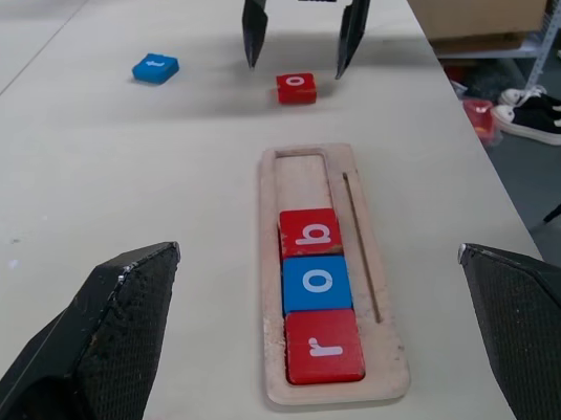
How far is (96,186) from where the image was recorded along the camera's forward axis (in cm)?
26.3

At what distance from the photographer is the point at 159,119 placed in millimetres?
317

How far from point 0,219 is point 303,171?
18.4 cm

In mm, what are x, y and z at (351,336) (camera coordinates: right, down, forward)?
(30, 54, 173)

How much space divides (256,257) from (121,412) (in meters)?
0.149

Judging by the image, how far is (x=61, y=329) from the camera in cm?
6.3

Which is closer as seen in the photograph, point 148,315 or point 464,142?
point 148,315

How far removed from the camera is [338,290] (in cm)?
19.0

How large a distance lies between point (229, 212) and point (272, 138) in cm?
7.7

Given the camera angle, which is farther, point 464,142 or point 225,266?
point 464,142

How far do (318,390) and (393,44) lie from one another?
0.342 metres

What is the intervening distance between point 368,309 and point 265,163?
0.120 meters

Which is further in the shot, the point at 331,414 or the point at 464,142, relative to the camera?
the point at 464,142

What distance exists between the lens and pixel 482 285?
92 mm

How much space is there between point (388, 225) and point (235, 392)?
121mm

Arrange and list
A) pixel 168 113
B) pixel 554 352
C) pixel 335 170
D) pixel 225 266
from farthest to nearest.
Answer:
pixel 168 113, pixel 335 170, pixel 225 266, pixel 554 352

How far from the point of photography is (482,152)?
27.7 cm

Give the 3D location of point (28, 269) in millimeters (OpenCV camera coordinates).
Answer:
(-133, 32, 216)

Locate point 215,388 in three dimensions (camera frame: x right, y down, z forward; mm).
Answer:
(-27, 74, 167)

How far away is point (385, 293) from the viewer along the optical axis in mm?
193

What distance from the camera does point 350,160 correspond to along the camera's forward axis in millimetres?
267

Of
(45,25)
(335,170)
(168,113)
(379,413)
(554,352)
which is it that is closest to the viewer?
(554,352)

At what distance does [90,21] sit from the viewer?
0.476 m
